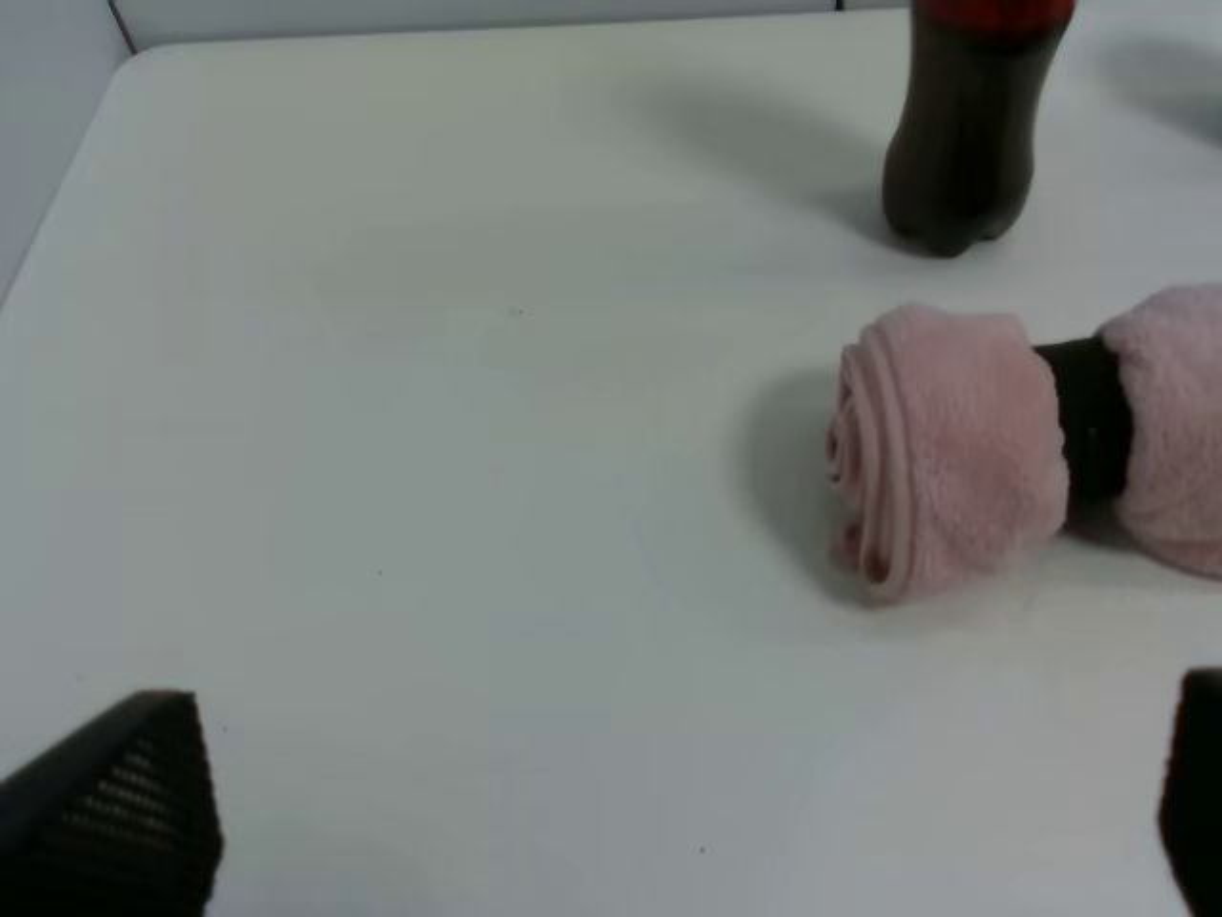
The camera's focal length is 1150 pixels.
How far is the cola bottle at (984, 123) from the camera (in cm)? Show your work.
True span ≈ 5.1 cm
Opposite edges: (903, 110), (1033, 132)
Apparent span = √((1033 − 903)² + (132 − 110)²) = 132 px
Depth = focal length × true span ÷ apparent span = 1150 × 5.1 ÷ 132 = 44.4 cm
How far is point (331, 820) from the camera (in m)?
0.371
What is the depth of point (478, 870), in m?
0.359
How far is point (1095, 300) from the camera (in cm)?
48.6
